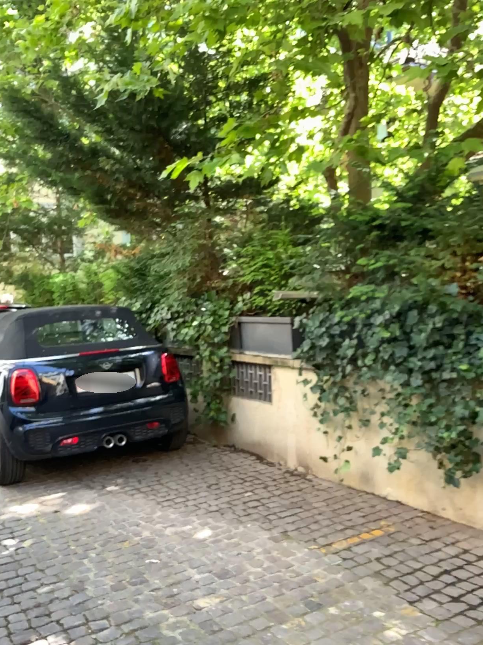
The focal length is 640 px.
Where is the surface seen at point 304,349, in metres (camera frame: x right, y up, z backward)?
(0.46, -0.20, -4.65)

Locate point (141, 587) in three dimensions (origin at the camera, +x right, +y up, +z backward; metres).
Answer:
(-0.49, -1.31, -3.15)

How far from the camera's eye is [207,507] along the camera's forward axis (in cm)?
430

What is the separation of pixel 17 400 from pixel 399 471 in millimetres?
2903

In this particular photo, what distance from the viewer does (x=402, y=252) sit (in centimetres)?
418

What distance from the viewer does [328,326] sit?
453 centimetres

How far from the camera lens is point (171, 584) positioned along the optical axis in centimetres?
317

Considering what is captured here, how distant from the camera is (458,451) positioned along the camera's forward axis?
12.1 feet

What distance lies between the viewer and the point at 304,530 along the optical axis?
3.78 m

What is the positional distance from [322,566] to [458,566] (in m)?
0.69

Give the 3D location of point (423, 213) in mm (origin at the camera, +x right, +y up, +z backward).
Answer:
(1158, 693, -4071)

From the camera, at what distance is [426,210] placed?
404 centimetres

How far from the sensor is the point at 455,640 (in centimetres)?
256

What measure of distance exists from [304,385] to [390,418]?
2.44ft

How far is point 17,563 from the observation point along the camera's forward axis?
352 centimetres
